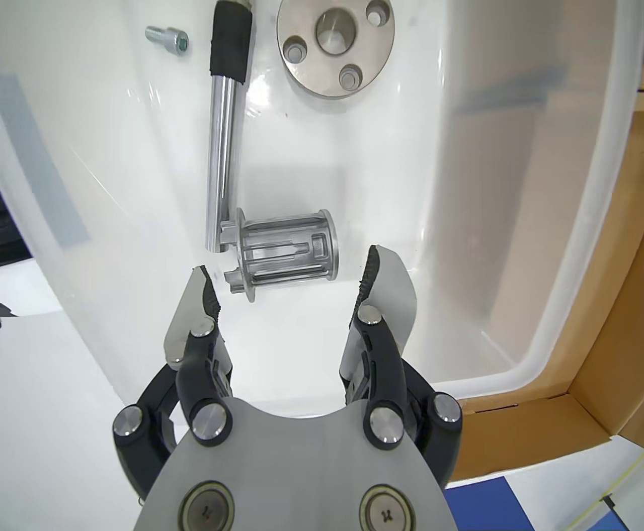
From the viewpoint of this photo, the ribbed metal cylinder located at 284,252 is 13.8 cm away.
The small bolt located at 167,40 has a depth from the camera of 12.2 cm.
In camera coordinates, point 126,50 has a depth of 12.4 cm.
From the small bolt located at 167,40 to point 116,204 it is 10.5 cm.
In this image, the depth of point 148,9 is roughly 11.6 cm.
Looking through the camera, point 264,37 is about 12.6 cm away.
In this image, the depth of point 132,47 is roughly 12.4 cm.
